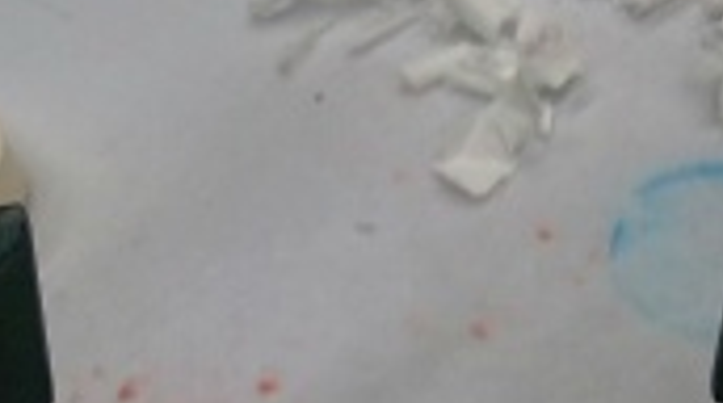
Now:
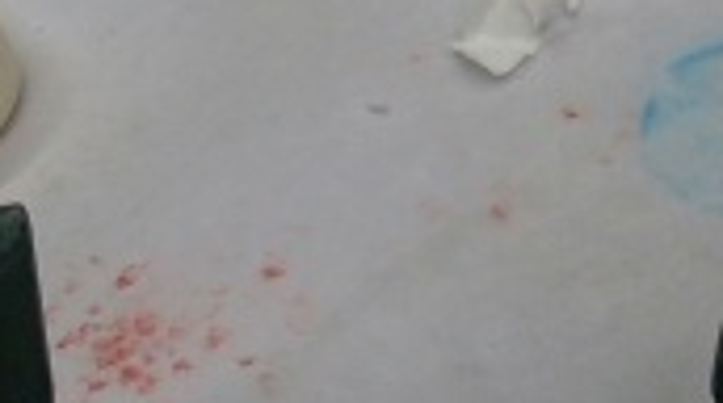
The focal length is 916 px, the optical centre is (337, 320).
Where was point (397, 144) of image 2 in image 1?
[383, 262]
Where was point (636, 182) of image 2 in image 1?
[607, 302]
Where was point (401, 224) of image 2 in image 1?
[388, 340]
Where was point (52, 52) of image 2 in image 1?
[55, 165]
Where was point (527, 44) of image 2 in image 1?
[504, 166]
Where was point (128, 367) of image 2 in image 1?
out of view
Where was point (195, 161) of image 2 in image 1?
[193, 276]
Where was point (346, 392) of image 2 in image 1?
out of view
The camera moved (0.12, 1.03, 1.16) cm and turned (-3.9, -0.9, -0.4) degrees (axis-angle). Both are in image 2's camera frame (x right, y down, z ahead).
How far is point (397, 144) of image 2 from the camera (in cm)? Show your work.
Same point in image 1: (383, 262)
Lens distortion: small
Corrected for the turn = (383, 262) rotated by (3.9, 0.9, 0.4) degrees = (398, 199)
Parallax in y = 199 - 144 = 55 px
Pixels from centre = 199 - 320 = -121 px
Depth = (focal length × move down - pixels from centre × move ahead) / parallax = (916 × 1.03 - (-121) × 1.16) / 55 = (943.48 - (-140.36)) / 55 = 1083.84 / 55 = 19.7 cm
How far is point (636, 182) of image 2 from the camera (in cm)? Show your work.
Same point in image 1: (607, 302)
Lens distortion: small
Corrected for the turn = (607, 302) rotated by (3.9, 0.9, 0.4) degrees = (624, 241)
Parallax in y = 241 - 182 = 59 px
Pixels from centre = 241 - 320 = -79 px
Depth = (focal length × move down - pixels from centre × move ahead) / parallax = (916 × 1.03 - (-79) × 1.16) / 59 = (943.48 - (-91.64)) / 59 = 1035.12 / 59 = 17.5 cm
